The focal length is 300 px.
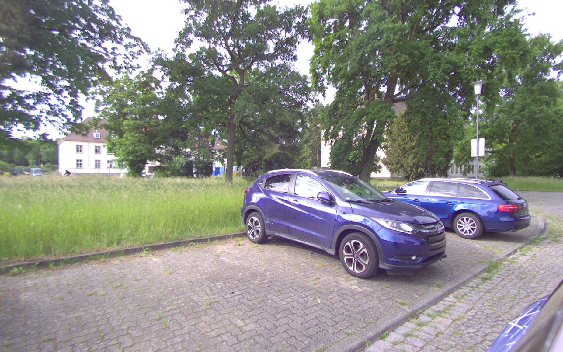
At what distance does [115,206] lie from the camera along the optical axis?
7.21 m

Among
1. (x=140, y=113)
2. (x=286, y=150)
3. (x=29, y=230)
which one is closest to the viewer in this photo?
(x=29, y=230)

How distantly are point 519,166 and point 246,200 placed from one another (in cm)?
5448

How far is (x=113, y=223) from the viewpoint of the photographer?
6.31 meters

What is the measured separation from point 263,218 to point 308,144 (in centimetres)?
6356

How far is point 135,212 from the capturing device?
21.0ft

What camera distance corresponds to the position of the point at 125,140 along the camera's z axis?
140 ft

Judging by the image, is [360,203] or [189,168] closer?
[360,203]

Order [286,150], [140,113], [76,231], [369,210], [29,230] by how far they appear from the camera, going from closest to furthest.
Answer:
[369,210] → [29,230] → [76,231] → [286,150] → [140,113]

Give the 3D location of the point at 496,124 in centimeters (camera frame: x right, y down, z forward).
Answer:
(3318, -770, 4718)

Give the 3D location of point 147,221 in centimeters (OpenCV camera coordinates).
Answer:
(-299, 97, 669)

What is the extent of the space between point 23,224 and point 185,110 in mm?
18665

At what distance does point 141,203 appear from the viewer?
7357mm

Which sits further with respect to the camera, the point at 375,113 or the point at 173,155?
the point at 173,155

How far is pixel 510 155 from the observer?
1833 inches

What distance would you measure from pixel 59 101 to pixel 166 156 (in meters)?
23.3

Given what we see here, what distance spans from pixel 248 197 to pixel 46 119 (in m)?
25.0

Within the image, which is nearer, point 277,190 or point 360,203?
point 360,203

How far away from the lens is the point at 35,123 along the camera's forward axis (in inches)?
891

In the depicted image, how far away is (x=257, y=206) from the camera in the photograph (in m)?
6.51

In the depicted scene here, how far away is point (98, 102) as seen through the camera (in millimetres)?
43807

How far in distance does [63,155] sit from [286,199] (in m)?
93.2

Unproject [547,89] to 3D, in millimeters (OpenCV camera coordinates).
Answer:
(40008, -12510, 46068)
